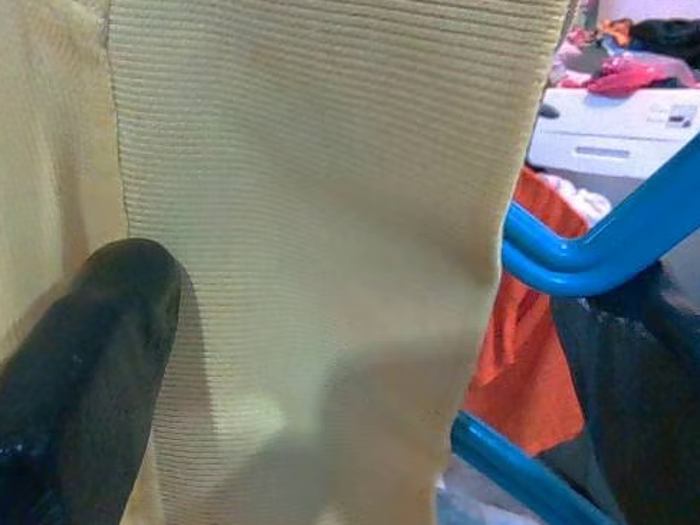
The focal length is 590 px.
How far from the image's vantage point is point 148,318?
83mm

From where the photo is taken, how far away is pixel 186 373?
115mm

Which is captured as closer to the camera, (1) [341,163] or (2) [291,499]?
(1) [341,163]

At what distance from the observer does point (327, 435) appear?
0.396 ft

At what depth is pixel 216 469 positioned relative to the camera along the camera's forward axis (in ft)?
0.40

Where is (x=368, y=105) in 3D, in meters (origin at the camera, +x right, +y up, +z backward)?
(0.003, 0.023, -0.084)

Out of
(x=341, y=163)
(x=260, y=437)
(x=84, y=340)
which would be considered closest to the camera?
(x=84, y=340)

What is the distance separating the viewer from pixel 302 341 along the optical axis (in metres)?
0.11

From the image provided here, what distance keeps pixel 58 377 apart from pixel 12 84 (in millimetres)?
50

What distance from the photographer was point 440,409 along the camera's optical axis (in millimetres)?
111

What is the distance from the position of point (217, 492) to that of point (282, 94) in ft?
0.28

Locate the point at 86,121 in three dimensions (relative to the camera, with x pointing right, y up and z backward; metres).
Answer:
(-0.043, 0.023, -0.093)

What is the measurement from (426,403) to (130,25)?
84mm

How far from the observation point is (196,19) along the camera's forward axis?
0.286 feet

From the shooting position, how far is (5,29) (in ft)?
0.27

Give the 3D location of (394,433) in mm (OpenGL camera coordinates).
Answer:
(9, -34, -117)

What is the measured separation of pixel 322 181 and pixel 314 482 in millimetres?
68

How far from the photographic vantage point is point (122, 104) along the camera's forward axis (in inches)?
3.65

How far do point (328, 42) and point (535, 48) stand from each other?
0.03m

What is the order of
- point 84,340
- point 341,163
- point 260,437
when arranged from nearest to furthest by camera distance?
point 84,340 → point 341,163 → point 260,437

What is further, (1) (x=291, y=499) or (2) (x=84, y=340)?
(1) (x=291, y=499)

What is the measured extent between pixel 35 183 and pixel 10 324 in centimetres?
2.3
